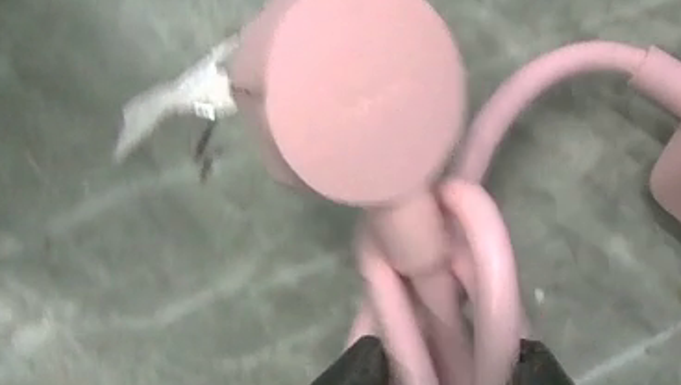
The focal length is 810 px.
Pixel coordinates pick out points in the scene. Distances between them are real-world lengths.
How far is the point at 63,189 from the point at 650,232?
0.137 metres

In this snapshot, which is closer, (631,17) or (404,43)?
(404,43)

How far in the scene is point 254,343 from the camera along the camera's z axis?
7.41 inches

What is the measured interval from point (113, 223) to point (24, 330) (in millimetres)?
30

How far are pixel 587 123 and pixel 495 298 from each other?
0.076 metres

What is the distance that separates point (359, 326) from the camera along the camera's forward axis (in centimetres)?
17.4

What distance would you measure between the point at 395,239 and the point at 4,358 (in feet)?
0.327

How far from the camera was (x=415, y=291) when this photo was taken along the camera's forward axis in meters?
0.147

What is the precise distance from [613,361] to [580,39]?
0.079m

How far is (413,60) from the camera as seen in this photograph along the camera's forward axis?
0.444 ft

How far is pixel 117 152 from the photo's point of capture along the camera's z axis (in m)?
0.192

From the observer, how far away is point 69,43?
19.3 centimetres

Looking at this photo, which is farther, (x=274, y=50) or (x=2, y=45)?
(x=2, y=45)

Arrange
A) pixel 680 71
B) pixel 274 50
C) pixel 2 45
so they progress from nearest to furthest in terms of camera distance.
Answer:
pixel 274 50
pixel 680 71
pixel 2 45

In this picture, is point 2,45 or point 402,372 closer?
point 402,372

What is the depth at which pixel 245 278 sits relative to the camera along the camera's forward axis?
0.621 feet

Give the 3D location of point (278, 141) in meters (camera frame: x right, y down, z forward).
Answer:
(-0.009, -0.008, 0.129)

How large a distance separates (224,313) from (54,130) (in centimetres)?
5.5

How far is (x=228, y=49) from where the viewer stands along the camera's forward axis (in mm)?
193

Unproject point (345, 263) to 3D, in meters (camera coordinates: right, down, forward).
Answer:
(0.002, 0.017, 0.189)

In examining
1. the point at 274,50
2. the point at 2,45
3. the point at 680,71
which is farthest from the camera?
the point at 2,45

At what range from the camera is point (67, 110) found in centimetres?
19.2

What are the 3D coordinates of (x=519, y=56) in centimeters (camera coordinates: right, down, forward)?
(4.3, -3.3, 19.2)
